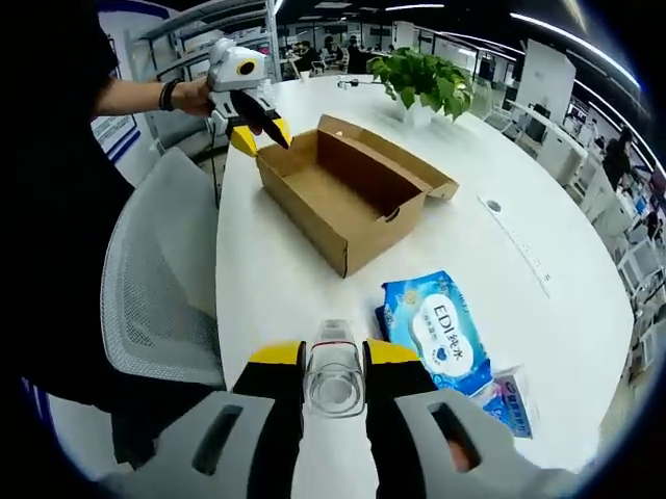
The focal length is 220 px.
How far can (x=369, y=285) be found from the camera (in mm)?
309

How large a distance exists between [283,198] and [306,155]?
6.22 inches

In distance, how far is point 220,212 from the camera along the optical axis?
41.5 cm

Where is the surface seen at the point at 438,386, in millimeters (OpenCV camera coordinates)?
(114, 154, 183)

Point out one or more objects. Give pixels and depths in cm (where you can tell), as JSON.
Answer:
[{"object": "potted plant", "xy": [429, 75], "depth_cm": 46.5}, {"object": "white table", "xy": [541, 198]}]

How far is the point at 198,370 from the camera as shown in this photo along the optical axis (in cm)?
20.7

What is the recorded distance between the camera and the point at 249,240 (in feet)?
1.201

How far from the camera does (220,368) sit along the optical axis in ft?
0.794

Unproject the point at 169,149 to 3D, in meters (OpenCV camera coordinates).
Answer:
(-1.548, -0.910, 1.479)

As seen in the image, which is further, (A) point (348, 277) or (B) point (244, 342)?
(A) point (348, 277)

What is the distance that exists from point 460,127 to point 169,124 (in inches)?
87.24

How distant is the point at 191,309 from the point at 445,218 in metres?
0.470

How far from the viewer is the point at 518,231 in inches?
14.21

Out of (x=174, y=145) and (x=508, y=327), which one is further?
(x=174, y=145)

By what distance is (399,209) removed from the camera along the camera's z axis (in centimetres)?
27.7

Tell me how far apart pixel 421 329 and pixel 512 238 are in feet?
1.061

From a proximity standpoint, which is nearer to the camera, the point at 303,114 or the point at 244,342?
the point at 244,342

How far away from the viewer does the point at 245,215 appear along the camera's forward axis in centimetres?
40.5
